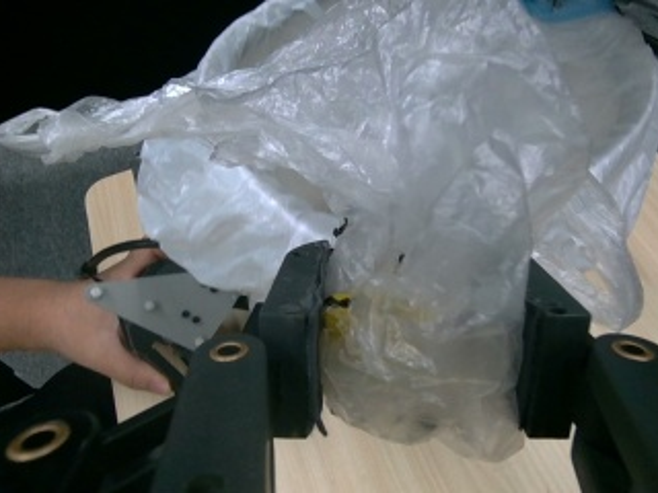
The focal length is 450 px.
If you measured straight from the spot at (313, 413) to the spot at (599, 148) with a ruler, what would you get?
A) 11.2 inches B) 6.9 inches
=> B) 6.9 inches
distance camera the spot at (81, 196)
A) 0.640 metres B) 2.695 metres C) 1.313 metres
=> C) 1.313 metres
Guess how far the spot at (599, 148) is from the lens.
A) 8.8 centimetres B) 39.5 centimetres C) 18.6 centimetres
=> C) 18.6 centimetres
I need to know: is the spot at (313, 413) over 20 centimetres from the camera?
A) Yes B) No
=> B) No
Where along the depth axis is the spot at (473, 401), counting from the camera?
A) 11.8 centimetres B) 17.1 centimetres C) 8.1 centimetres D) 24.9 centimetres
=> C) 8.1 centimetres
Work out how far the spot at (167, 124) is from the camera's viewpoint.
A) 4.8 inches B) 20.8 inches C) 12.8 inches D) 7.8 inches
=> A) 4.8 inches
